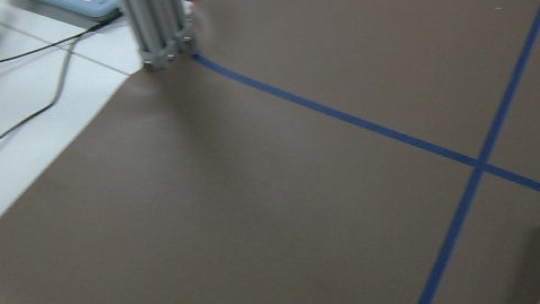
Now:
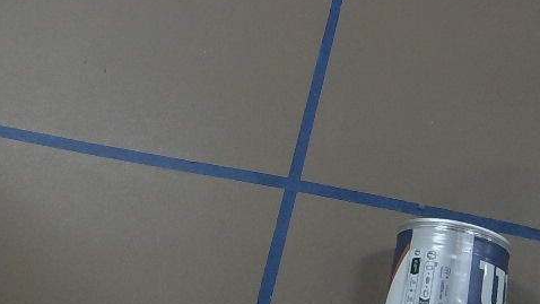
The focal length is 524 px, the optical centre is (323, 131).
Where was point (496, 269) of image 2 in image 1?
out of view
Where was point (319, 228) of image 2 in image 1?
[499, 200]
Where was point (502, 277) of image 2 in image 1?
out of view
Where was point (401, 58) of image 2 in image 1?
out of view
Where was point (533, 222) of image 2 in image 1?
out of view
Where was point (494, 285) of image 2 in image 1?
out of view
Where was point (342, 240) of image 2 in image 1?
[517, 212]
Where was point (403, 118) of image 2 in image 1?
out of view
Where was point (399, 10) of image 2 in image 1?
out of view
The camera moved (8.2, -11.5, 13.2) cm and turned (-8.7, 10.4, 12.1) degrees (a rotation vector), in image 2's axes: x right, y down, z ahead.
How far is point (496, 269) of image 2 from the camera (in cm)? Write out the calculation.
Same point in image 1: out of view, so can't triangulate
Depth by eye ≈ 32.4 cm
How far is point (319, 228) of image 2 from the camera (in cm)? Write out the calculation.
Same point in image 1: (499, 200)
Lens distortion: small
With the camera's turn undone = (499, 200) rotated by (8.7, -10.4, -12.1) degrees = (400, 92)
Parallax in y = 92 - 228 = -136 px
Pixels from centre = 92 - 131 = -39 px
Depth = (focal length · move down - pixels from centre · move ahead) / parallax = (524 · (-11.5) - (-39) · 13.2) / (-136) = (-6026 - (-514.8)) / (-136) = -5511.2 / (-136) = 40.5 cm
